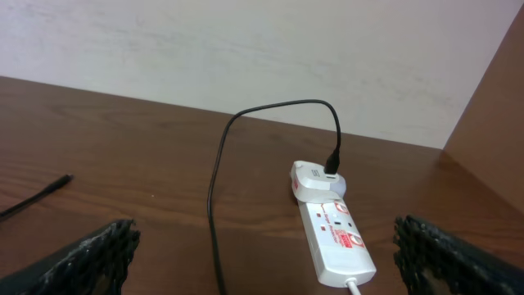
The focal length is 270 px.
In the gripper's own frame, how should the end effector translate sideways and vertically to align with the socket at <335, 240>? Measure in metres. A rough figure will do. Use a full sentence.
The in-plane displacement from the gripper axis to the socket at <335, 240> amounts to 0.09m right and 0.16m down.

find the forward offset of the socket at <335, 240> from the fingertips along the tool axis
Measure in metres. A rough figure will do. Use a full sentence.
The axial distance from the jaws to the socket at <335, 240> is 0.16m.

